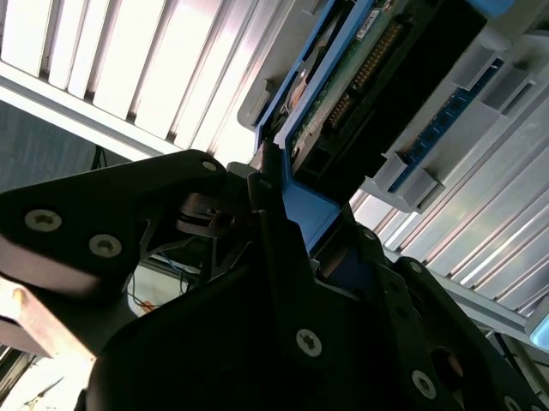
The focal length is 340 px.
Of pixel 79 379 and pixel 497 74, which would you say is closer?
pixel 79 379

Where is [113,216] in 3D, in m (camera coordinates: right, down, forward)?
(-0.036, 0.003, 0.076)

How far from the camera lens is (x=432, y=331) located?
0.101 meters

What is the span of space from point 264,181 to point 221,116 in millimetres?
217

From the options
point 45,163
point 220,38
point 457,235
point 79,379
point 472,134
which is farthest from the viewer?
point 45,163

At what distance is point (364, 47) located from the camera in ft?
0.374

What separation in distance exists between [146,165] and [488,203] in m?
0.371

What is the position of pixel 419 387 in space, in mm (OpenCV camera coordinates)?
(29, 37, 67)

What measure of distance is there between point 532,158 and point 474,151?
59 mm

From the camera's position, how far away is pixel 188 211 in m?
0.105

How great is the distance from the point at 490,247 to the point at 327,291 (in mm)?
379

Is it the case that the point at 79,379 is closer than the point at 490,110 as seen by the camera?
Yes

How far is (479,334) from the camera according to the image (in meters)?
0.097

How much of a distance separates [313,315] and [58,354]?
2.05 inches

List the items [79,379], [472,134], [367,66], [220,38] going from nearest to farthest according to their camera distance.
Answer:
[79,379] → [367,66] → [220,38] → [472,134]

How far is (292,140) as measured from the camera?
0.154 metres

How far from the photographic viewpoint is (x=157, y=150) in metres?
0.333

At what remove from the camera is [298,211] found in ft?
0.421

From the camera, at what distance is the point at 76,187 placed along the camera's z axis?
0.259 feet

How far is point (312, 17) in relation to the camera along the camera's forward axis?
0.869ft

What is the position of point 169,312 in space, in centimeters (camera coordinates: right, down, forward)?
(-2.0, 2.1, 6.6)

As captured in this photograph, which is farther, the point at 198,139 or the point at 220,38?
the point at 198,139
